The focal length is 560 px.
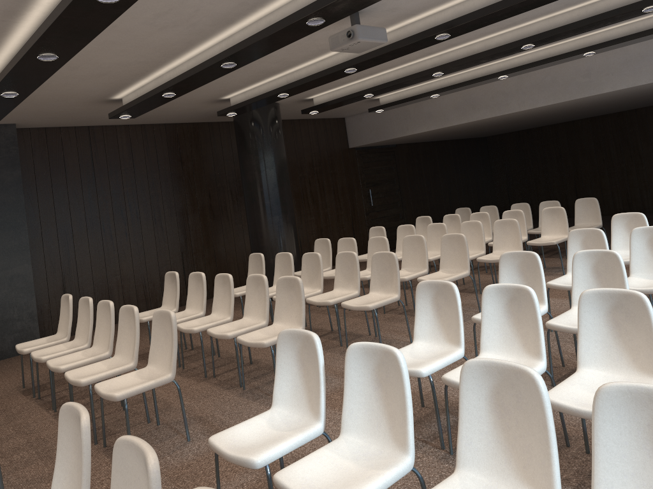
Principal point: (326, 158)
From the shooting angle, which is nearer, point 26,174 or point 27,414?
point 27,414

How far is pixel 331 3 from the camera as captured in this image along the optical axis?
394cm

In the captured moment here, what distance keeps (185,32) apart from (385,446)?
369 cm

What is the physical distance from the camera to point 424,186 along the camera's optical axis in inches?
553

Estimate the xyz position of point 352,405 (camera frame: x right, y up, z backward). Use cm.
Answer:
(12, -117, -263)

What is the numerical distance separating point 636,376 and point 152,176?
8061 millimetres

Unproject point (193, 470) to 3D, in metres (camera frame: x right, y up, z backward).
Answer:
(-0.83, -1.96, -3.51)

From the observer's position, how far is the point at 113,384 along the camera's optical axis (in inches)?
158

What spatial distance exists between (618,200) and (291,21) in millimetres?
11944

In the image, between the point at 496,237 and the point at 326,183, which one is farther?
the point at 326,183

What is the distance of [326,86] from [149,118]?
2.93 meters

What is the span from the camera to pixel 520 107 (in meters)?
9.35

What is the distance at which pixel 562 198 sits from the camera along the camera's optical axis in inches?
572

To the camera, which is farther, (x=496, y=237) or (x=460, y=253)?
(x=496, y=237)

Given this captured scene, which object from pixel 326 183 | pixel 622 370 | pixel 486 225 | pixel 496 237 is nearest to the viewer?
pixel 622 370

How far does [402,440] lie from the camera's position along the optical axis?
93.7 inches

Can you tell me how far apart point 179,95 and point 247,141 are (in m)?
2.69

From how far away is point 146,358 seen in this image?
6.39m

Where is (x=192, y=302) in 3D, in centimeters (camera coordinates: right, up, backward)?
(-154, -166, -643)

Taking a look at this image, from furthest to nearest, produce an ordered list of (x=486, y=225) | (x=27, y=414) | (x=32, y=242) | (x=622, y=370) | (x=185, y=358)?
(x=486, y=225), (x=32, y=242), (x=185, y=358), (x=27, y=414), (x=622, y=370)

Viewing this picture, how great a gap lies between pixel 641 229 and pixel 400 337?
251 centimetres

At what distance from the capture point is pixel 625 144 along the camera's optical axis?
13.3 metres

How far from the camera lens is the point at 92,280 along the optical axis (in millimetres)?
8612
